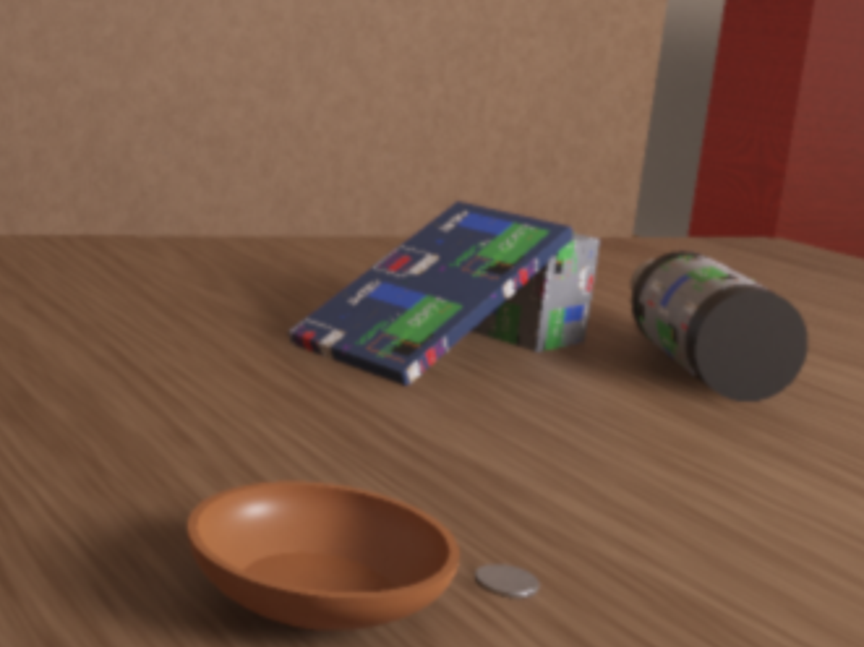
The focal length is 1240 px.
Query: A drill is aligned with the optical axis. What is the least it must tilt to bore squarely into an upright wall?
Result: About 13°.
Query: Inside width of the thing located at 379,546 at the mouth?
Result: About 2.9 inches.
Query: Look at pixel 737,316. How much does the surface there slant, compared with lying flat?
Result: About 90°.
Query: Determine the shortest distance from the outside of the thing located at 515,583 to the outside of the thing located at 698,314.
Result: About 10.3 inches.
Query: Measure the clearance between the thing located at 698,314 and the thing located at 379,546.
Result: About 11.1 inches.
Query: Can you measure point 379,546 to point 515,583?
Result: About 1.7 inches.
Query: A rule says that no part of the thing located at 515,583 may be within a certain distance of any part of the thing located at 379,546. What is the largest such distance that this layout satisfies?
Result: About 0.8 inches.
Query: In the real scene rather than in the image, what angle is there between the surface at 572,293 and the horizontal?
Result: About 90°.
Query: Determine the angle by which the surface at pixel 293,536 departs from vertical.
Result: About 55°.
